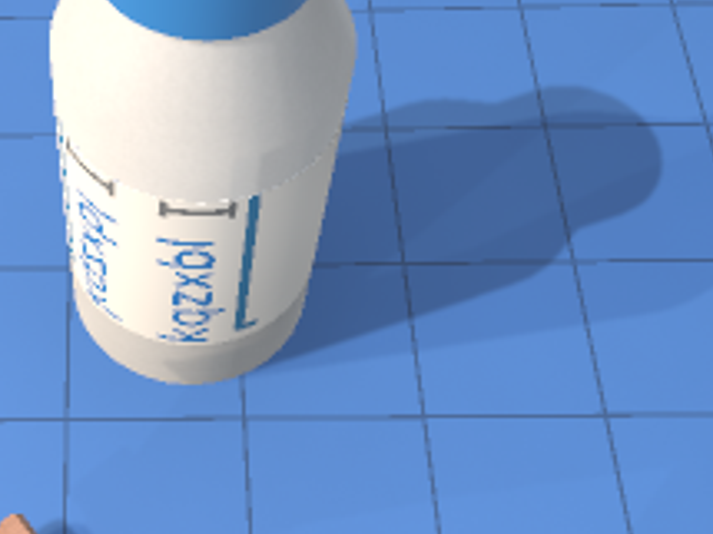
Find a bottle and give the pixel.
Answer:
[200, 81]

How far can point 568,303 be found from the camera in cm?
24.2

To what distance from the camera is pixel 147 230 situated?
18.2 cm

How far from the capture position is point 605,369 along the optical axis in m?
0.24

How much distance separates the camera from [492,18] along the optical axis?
0.904ft
